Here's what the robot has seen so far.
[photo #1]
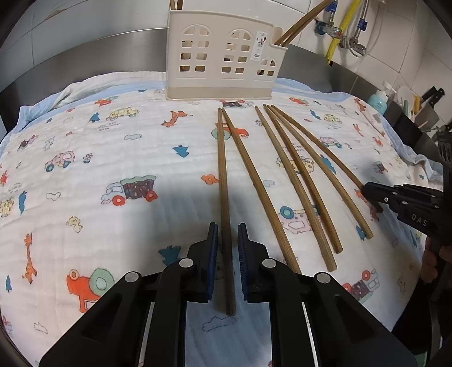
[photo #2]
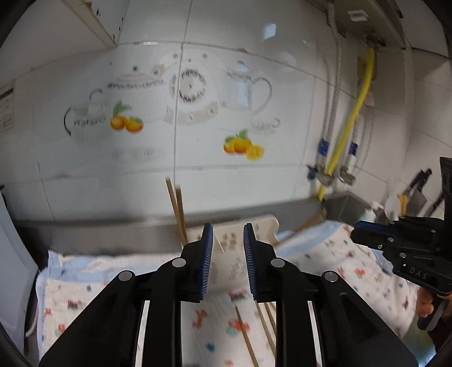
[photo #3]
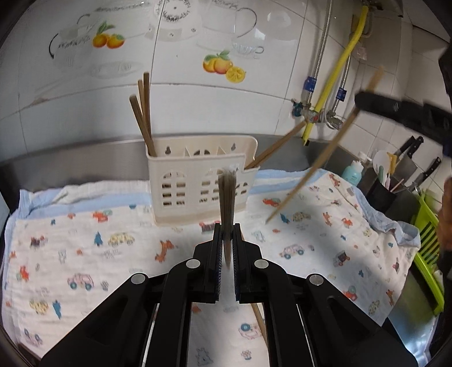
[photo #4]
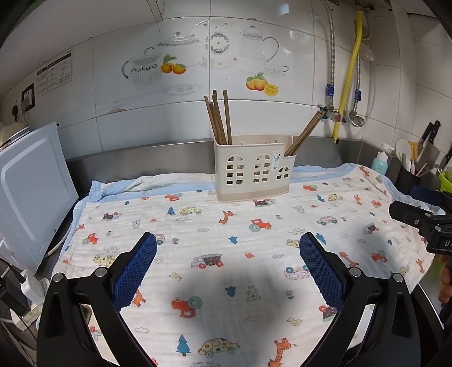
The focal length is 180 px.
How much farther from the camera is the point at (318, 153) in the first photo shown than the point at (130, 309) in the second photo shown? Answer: 6.4 inches
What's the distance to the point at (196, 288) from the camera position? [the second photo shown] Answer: 2.7 inches
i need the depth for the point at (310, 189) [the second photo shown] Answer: 20.6 inches
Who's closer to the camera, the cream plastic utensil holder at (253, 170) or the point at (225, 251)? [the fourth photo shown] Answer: the point at (225, 251)
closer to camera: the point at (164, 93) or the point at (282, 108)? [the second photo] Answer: the point at (164, 93)
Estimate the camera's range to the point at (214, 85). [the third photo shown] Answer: 13.2 inches
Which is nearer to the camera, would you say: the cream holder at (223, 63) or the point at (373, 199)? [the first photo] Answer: the point at (373, 199)
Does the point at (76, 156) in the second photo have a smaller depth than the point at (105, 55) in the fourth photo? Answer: yes
